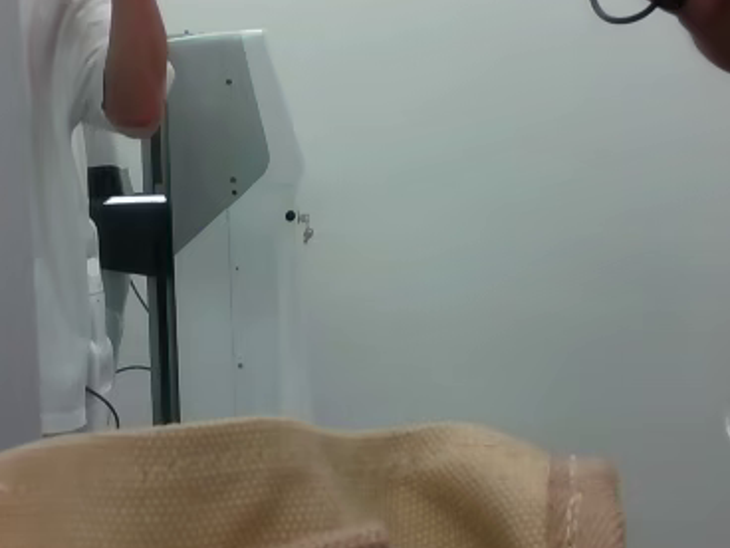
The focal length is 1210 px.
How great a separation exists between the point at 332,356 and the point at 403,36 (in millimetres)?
706

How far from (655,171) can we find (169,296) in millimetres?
1098

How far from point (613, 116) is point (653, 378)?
56.4 centimetres

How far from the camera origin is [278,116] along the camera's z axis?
2.04 m

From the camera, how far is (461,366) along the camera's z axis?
8.717 feet

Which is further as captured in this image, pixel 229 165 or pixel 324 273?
pixel 324 273

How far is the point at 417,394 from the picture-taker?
8.758 feet

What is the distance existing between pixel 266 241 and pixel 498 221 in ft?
2.37

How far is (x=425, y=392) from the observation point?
2.67 meters

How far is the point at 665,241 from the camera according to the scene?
2606 mm

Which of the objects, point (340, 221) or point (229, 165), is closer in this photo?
point (229, 165)

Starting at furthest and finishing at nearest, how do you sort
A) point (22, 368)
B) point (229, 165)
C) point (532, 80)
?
point (532, 80)
point (229, 165)
point (22, 368)

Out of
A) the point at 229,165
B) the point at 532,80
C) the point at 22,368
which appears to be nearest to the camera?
the point at 22,368

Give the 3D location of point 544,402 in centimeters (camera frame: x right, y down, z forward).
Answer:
(38.1, 27.2, 267.0)

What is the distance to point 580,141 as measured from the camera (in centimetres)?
256.8

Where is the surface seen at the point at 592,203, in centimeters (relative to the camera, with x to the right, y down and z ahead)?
(47.3, -15.0, 259.3)

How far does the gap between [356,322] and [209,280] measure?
644 millimetres

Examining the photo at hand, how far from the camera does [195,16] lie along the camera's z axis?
252.6 cm

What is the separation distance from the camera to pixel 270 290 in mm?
2062

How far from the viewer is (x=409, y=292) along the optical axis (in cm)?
262.6

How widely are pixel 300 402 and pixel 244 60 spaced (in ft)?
2.00

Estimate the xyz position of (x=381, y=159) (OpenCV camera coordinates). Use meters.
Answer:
(0.037, -0.243, 2.574)

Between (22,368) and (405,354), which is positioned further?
(405,354)
